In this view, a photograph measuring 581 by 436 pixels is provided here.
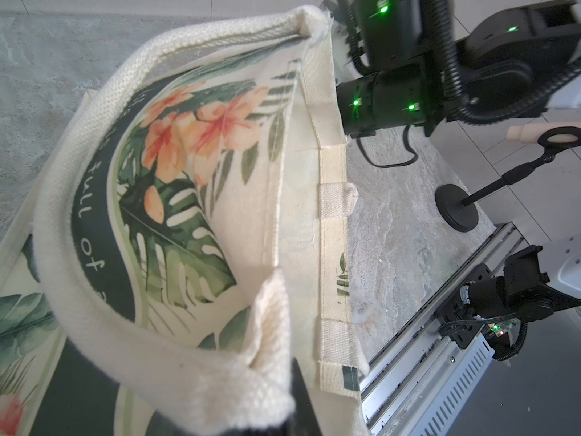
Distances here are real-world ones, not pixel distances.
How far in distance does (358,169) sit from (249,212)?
0.475m

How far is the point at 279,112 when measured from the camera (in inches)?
3.45

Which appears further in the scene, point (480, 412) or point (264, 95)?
point (480, 412)

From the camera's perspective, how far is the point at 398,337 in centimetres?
39.3

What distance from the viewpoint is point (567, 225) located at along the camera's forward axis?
0.602 metres

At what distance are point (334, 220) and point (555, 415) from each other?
1.897 feet

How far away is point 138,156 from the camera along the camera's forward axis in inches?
4.28

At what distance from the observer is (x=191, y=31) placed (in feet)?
0.435

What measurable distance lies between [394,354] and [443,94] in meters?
0.344

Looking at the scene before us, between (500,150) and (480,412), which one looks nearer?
(480,412)

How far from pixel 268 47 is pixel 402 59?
0.129 metres

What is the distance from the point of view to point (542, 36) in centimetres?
18.1

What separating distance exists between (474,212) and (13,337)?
0.802m

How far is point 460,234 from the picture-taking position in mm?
560

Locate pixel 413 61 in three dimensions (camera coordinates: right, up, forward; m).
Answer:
(0.098, 0.117, 0.203)

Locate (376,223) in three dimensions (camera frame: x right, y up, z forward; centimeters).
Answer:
(16.4, -1.2, 47.3)

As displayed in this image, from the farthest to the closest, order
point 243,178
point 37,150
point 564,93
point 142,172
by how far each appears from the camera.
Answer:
1. point 37,150
2. point 564,93
3. point 142,172
4. point 243,178

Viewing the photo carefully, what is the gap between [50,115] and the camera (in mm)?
325

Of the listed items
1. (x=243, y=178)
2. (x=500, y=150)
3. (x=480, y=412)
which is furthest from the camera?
(x=500, y=150)

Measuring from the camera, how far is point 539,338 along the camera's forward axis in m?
0.513

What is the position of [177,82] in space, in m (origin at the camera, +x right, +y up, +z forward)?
(-0.062, 0.069, 0.133)

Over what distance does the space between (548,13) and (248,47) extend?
22.8 cm

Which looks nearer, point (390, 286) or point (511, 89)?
point (511, 89)
